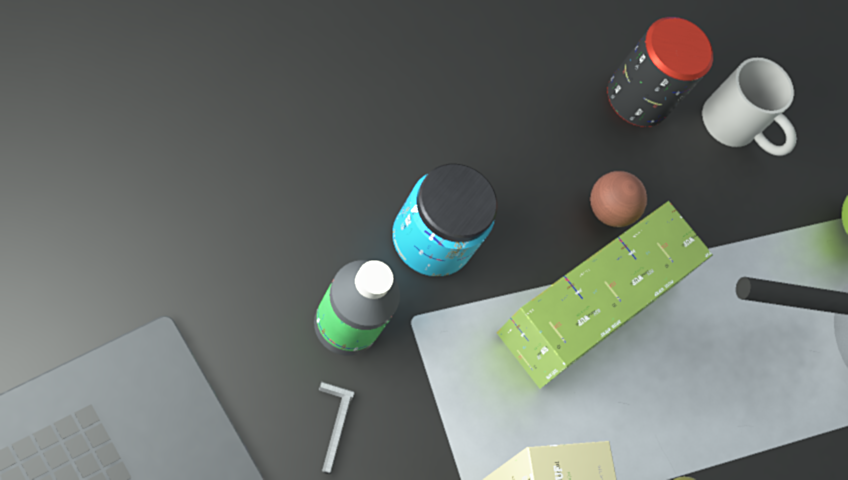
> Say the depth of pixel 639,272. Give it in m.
~1.2 meters
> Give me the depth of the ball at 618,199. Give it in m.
~1.3 meters
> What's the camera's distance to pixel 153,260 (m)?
~1.2 meters
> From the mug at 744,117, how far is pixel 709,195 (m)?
~0.1 meters
